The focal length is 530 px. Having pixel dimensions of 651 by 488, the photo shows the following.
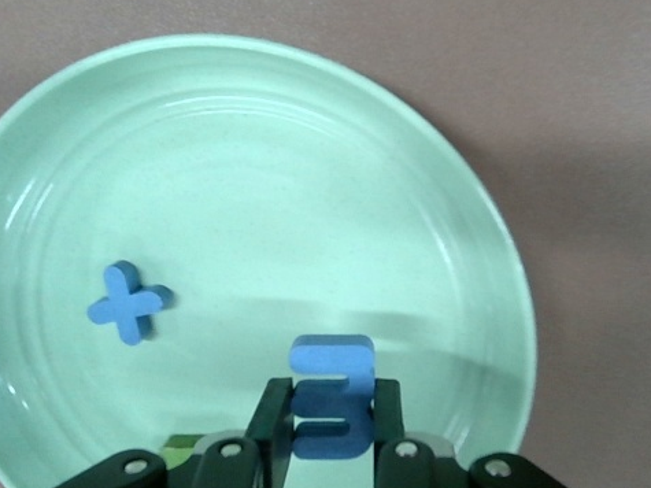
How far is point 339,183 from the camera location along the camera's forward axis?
176 millimetres

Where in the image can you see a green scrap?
(181, 447)

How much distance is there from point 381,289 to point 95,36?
130mm

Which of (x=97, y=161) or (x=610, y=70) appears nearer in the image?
(x=610, y=70)

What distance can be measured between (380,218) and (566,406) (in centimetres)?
9.7

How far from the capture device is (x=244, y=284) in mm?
190

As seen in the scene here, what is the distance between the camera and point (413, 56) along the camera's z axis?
16.7 cm

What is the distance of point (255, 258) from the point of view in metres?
0.187

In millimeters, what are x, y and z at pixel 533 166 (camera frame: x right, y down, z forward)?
(68, -25, 169)

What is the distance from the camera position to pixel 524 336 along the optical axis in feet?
0.523

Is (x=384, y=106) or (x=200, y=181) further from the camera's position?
(x=200, y=181)

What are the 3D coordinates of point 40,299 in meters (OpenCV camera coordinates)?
(-0.104, 0.020, 0.202)

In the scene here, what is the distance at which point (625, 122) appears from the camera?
161 millimetres

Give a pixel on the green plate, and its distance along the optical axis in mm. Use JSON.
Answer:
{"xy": [266, 167], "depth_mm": 179}

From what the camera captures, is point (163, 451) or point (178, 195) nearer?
point (178, 195)

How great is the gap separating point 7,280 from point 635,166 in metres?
0.218

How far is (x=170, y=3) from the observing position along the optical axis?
176 mm

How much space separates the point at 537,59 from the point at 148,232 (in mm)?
143

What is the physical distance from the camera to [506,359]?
16.8 cm
